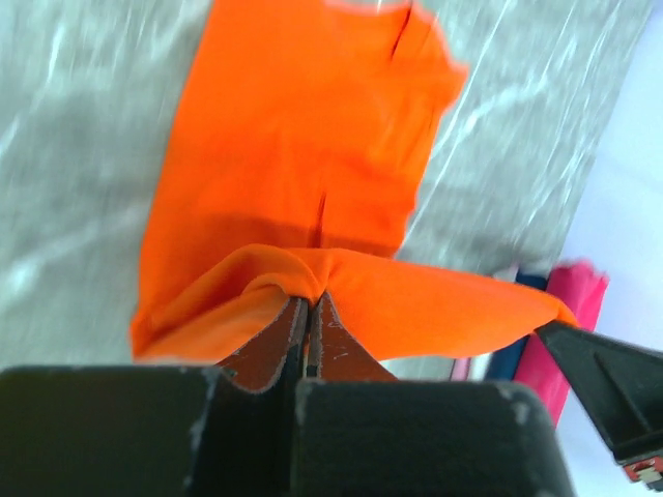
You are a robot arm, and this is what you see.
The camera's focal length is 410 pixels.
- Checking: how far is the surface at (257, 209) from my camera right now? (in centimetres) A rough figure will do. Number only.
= 27
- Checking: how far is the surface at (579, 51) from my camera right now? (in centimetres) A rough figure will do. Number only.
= 50
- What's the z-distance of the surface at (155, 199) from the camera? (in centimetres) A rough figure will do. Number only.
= 23
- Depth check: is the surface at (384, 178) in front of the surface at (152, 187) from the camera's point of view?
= no
